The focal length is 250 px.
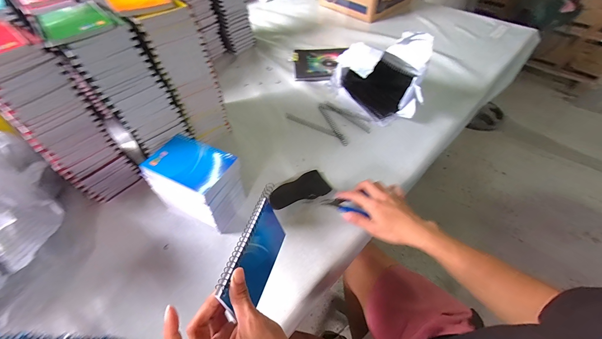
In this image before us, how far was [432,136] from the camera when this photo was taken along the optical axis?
0.587 meters

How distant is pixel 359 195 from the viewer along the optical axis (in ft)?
1.373

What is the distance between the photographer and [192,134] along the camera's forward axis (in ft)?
1.766

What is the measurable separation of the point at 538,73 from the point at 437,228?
7.905 feet

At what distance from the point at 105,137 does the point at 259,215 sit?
34.0 centimetres

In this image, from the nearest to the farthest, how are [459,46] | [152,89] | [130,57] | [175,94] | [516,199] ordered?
[130,57] < [152,89] < [175,94] < [459,46] < [516,199]

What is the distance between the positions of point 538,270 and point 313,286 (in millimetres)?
1366

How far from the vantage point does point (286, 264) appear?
41.1 cm

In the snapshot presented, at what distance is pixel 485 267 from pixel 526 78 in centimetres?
237.4

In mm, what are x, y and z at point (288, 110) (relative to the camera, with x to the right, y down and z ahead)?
(-33, -149, 645)

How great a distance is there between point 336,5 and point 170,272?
1040 millimetres

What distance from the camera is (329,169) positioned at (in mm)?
528

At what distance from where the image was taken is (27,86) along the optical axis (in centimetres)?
33.5

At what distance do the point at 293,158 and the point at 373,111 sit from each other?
24.0cm

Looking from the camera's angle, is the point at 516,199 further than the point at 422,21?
Yes

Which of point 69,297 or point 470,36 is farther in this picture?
point 470,36

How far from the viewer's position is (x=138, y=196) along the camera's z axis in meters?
0.491

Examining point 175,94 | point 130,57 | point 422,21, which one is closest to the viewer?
point 130,57

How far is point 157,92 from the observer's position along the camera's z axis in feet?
1.400

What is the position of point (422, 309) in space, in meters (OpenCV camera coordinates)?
(0.235, 0.272, 0.490)

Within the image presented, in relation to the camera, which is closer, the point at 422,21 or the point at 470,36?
the point at 470,36

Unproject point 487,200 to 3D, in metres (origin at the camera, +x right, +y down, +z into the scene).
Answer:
(1.006, 0.167, 1.361)

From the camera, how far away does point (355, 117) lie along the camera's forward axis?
0.614 metres
